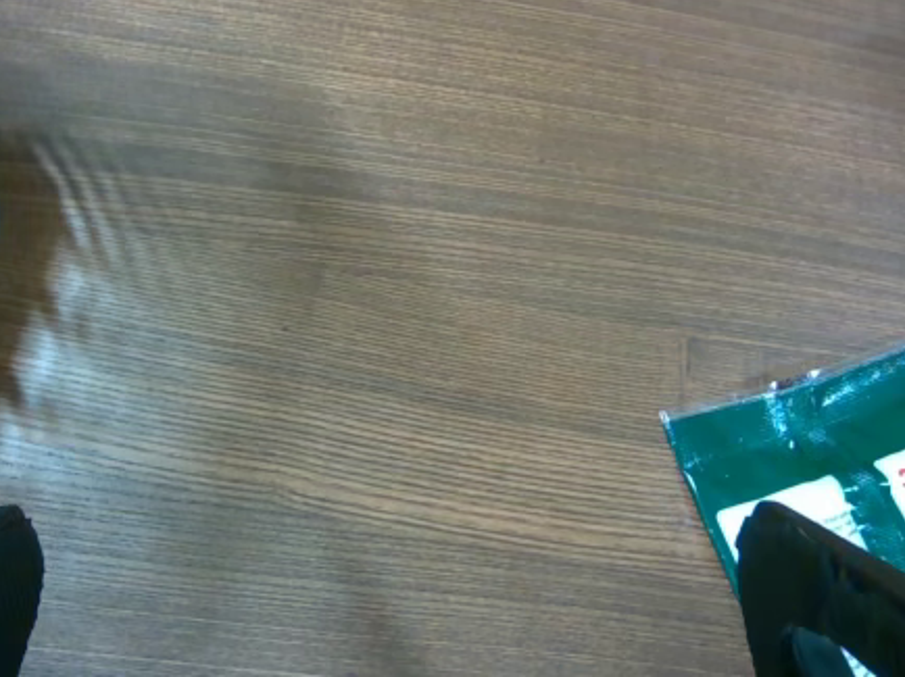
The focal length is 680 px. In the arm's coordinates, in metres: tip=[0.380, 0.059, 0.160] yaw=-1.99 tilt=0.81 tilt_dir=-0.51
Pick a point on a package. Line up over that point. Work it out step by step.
Package: at (858, 444)
Spot straight below the gripper: (345, 547)
Error right in the picture ~ 0.212 m
Error up in the picture ~ 0.042 m
Picture right, in the arm's axes = (cos(yaw), sin(yaw)) = (cos(-1.99), sin(-1.99)) = (-0.407, -0.913)
Picture up, in the arm's axes = (-sin(yaw), cos(yaw)) = (0.913, -0.407)
Move = error right * picture right + error up * picture up = 0.212 * (-0.407, -0.913) + 0.042 * (0.913, -0.407) = (-0.048, -0.211) m
Target = tip + move = (0.380, 0.059) + (-0.048, -0.211) = (0.332, -0.152) m
Length of the move = sqrt((-0.048)**2 + (-0.211)**2) = 0.216 m
Already lined up (within 0.02 m)? 0.216 >= 0.02, so no
